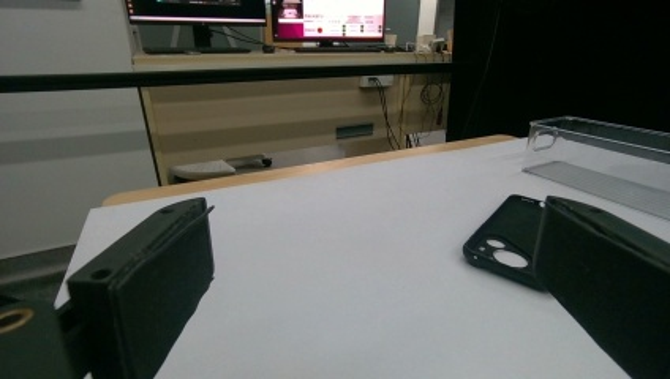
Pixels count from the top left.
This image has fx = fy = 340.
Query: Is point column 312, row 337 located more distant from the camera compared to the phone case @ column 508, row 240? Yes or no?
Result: no
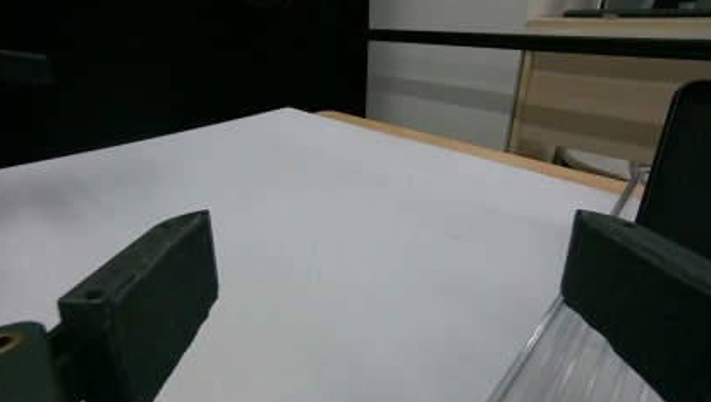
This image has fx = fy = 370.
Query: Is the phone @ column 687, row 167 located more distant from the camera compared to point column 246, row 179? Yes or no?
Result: no
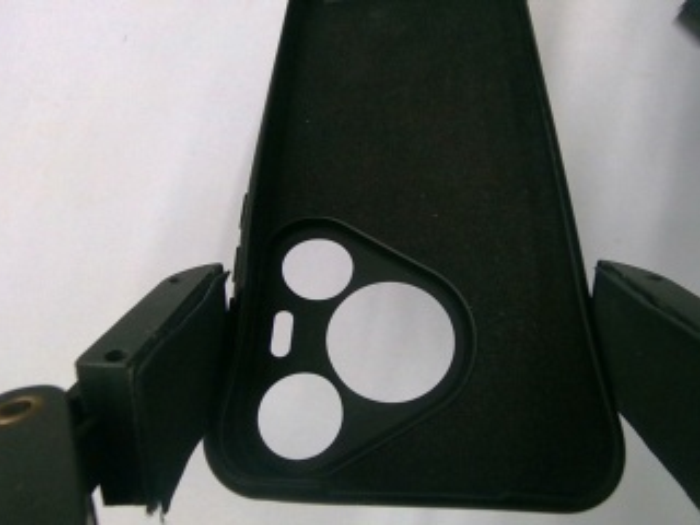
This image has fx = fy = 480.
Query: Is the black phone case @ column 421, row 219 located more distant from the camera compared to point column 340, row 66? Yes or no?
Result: no
